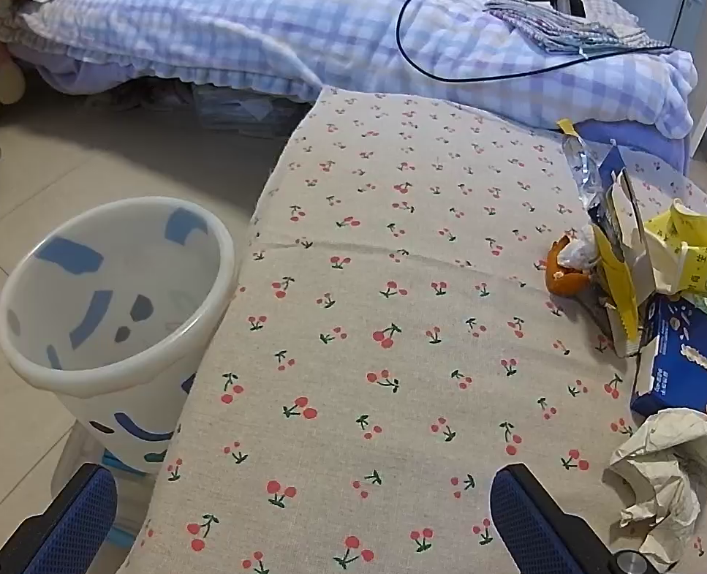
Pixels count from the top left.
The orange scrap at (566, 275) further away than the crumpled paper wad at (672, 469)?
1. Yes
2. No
1. Yes
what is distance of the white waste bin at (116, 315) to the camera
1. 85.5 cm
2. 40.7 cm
2. 40.7 cm
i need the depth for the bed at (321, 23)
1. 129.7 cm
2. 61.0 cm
2. 61.0 cm
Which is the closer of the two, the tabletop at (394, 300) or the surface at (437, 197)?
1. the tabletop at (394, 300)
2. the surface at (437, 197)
1. the tabletop at (394, 300)
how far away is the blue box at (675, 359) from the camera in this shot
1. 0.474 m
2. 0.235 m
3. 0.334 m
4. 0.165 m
2. 0.235 m
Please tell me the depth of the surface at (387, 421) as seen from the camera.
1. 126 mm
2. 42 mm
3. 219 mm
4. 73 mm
3. 219 mm
